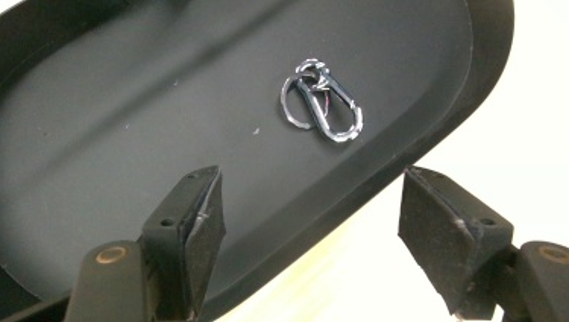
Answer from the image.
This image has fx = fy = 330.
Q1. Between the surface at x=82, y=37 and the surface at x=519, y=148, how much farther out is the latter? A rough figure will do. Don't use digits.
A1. Four centimetres

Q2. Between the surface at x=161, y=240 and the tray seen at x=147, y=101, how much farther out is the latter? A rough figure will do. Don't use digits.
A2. Ten centimetres

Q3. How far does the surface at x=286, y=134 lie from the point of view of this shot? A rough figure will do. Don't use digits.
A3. Eighteen centimetres

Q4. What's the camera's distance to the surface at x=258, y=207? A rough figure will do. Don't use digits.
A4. Seventeen centimetres

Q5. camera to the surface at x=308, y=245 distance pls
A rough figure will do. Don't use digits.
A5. Seventeen centimetres

